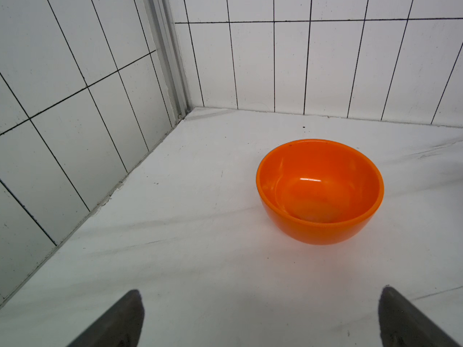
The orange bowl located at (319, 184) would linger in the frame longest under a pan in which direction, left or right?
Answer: Right.
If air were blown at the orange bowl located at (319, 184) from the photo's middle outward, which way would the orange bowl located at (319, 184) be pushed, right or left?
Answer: Right.
